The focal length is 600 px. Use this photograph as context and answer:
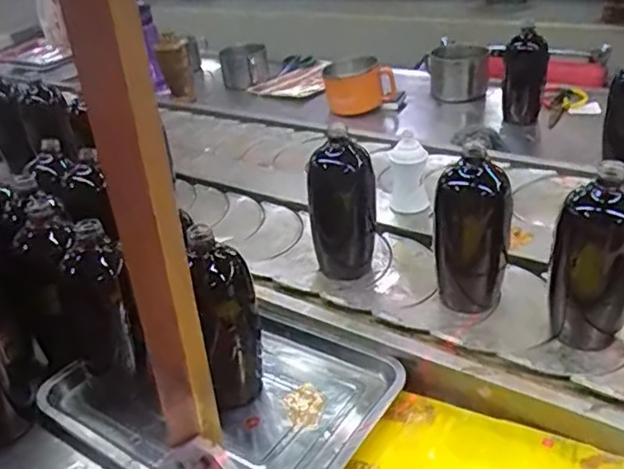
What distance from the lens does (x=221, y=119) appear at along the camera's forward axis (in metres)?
1.38

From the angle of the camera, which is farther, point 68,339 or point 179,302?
point 68,339

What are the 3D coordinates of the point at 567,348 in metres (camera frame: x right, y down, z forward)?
(0.282, 0.126, 0.658)

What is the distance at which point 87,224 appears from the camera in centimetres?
59.8

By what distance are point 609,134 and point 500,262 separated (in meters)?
0.51

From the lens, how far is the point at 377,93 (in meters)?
1.42

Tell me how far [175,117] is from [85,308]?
2.654 ft

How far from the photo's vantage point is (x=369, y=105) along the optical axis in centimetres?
142.9

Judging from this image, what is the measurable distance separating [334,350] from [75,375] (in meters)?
0.30

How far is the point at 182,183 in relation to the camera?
1083mm

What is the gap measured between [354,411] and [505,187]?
0.966 feet

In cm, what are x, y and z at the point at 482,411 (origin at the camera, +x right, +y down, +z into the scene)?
(17.8, 18.5, 62.3)

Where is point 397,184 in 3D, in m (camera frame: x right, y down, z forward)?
(0.133, -0.077, 0.925)

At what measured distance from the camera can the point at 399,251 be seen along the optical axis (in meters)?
0.85

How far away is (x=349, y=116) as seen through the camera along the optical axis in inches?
56.72

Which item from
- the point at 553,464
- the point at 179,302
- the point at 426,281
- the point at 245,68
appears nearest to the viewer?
the point at 179,302

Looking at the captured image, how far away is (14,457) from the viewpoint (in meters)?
0.61

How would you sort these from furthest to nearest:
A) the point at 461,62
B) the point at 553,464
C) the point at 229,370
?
the point at 461,62 → the point at 229,370 → the point at 553,464

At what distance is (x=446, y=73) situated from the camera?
144.3 cm

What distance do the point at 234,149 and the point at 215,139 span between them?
0.07 metres

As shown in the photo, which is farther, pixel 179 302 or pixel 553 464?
pixel 553 464

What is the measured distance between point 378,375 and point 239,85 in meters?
1.26

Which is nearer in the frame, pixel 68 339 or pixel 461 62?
pixel 68 339
